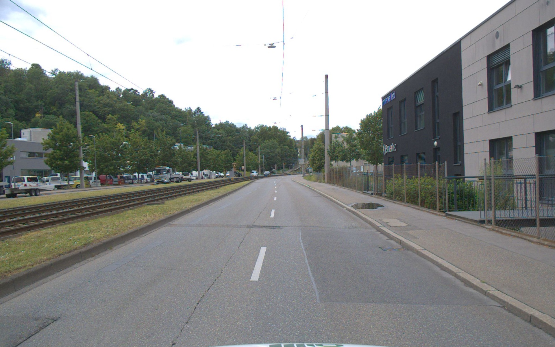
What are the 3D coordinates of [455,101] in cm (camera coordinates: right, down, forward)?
(882, -339, 2380)

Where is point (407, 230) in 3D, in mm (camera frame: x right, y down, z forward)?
(3192, 1448, 11882)

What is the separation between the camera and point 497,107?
64.7 ft

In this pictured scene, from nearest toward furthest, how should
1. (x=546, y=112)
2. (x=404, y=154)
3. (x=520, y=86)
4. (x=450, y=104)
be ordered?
(x=546, y=112) < (x=520, y=86) < (x=450, y=104) < (x=404, y=154)

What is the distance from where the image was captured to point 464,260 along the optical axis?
7765mm

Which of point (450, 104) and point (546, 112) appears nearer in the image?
point (546, 112)

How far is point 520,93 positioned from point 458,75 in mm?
6158

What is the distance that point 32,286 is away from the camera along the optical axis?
246 inches

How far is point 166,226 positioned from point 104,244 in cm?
408

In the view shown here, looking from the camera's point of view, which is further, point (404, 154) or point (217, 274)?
point (404, 154)

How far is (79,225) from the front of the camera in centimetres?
1265

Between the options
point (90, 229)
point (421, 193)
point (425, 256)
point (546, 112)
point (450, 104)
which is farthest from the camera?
point (450, 104)

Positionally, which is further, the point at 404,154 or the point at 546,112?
the point at 404,154

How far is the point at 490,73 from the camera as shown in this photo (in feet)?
65.1

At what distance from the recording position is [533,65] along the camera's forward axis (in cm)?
1637

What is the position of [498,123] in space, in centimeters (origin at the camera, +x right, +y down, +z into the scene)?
(886, -185, 1908)

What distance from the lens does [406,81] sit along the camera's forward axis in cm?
3257

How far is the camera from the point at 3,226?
547 inches

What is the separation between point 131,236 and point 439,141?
2025 centimetres

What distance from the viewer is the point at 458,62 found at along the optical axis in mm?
23216

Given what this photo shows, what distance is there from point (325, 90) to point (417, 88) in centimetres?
2679

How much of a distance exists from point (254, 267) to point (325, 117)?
4990 centimetres

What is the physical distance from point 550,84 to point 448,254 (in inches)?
468
